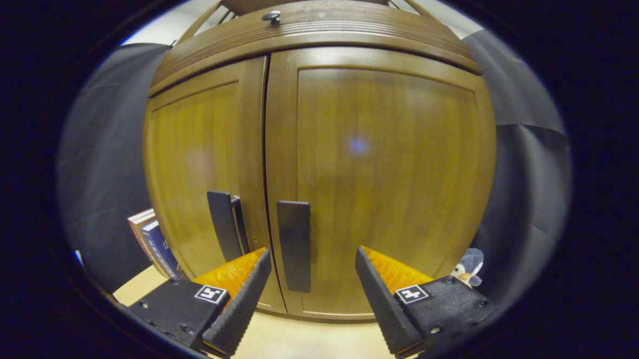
Prompt: Let me know the depth of pixel 263,154. I need it in centimetres. Number only.
Response: 18.2

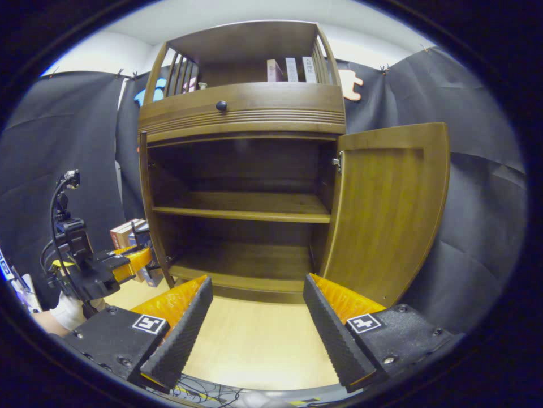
Prompt: Let me know the depth of the brown wooden shoe cabinet at 244,113. I need it in centimetres. Number only.
Response: 37.1

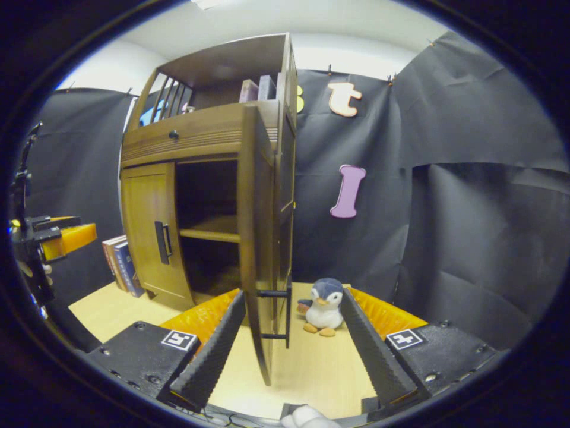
Prompt: Let me know the depth of pixel 344,274. I need it in centimetres. Number only.
Response: 98.1

